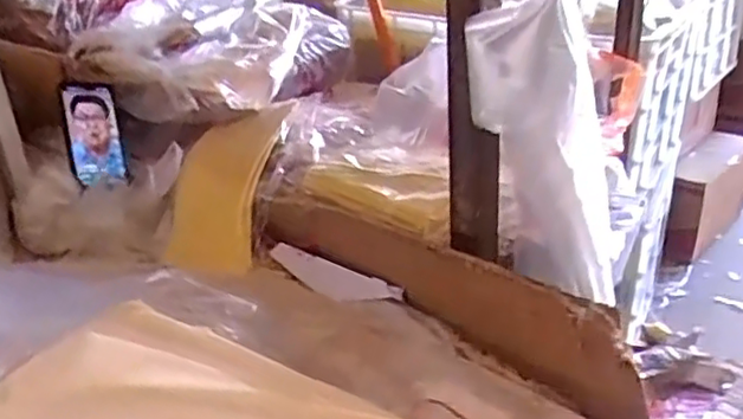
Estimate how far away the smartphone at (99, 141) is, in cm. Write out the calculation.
Edge pixels: (76, 81), (94, 185)
Real span parallel to the image plane ≈ 14.1 cm
Span in pixels = √((94 − 76)² + (185 − 81)²) = 106 px
Focal length ≈ 730 px
Distance = focal length × real span ÷ span in pixels = 730 × 14.1 ÷ 106 = 97.1 cm
